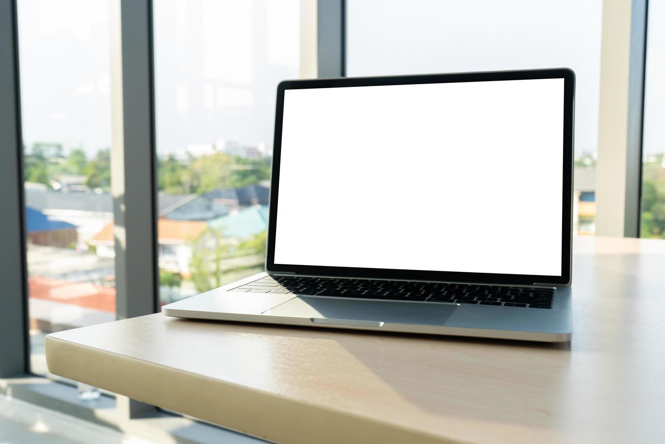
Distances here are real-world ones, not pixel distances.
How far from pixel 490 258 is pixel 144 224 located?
1.51m

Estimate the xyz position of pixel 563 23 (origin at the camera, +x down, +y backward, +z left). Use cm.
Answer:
(-56, -147, -65)

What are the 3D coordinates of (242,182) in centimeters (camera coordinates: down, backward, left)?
(-15, -194, 33)

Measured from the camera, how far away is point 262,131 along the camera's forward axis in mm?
1899

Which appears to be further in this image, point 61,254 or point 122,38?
point 61,254

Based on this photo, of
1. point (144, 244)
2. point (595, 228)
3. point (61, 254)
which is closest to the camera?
point (595, 228)

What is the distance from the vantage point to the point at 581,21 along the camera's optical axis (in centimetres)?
149

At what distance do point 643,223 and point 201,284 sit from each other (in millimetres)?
1522

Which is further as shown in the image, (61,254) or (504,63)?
(61,254)

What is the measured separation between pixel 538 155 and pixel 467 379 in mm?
355

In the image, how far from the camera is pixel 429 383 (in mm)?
341

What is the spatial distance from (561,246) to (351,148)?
28 cm

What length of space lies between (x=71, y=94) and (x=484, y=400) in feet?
7.63

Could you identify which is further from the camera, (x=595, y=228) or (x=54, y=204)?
(x=54, y=204)

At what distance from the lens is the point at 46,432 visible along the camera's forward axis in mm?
2016

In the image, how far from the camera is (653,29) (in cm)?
146

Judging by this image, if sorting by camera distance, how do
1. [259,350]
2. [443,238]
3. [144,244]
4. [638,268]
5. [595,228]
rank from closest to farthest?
[259,350], [443,238], [638,268], [595,228], [144,244]

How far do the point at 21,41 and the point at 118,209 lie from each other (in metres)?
1.12

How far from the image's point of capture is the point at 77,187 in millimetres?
2229

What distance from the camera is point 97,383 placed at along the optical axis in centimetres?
41

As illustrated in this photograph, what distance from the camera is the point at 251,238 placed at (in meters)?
1.92

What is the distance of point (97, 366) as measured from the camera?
410 millimetres

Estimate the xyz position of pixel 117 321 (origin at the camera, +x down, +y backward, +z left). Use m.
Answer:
(0.10, -0.50, 0.21)
